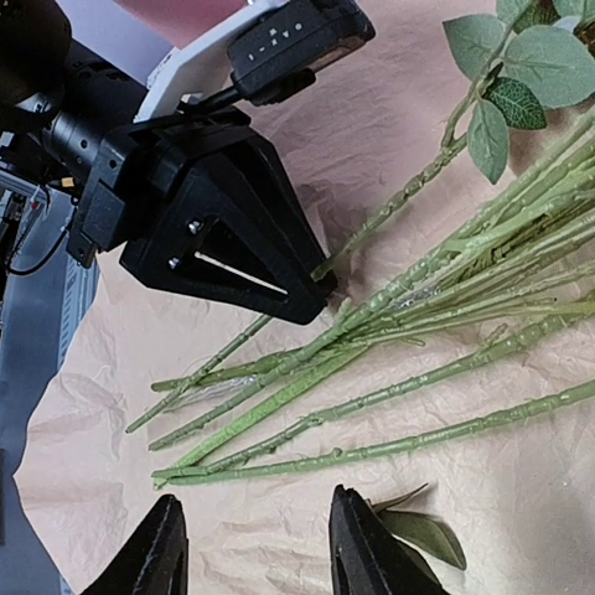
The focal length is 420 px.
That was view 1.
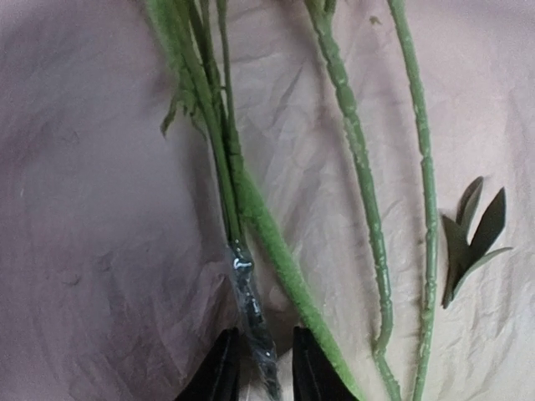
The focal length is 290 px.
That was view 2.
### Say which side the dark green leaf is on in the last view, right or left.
right

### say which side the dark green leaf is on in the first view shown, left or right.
right

